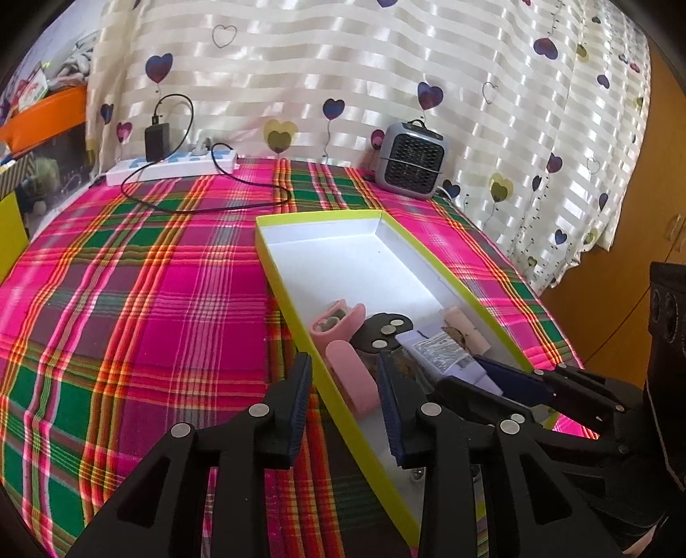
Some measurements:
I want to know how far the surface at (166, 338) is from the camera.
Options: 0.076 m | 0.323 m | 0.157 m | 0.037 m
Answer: 0.157 m
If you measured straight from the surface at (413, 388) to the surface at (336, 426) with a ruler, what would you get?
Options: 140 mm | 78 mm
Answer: 78 mm
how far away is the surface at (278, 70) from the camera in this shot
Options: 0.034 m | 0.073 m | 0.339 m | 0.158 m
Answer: 0.339 m
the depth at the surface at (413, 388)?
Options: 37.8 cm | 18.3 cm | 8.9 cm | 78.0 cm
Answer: 8.9 cm
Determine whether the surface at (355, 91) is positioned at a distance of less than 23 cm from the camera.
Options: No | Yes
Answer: No
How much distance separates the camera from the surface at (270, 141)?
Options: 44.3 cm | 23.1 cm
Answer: 44.3 cm
